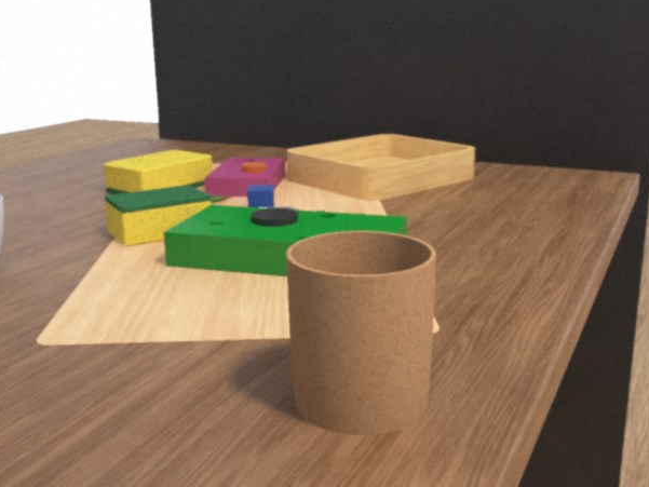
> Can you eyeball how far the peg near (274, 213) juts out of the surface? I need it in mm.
about 6 millimetres
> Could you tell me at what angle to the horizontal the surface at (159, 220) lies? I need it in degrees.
about 90 deg
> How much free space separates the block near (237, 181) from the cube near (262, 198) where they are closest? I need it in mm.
about 55 millimetres
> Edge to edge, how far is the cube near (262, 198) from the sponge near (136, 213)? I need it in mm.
about 58 millimetres
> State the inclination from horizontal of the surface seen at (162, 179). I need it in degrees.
about 90 deg
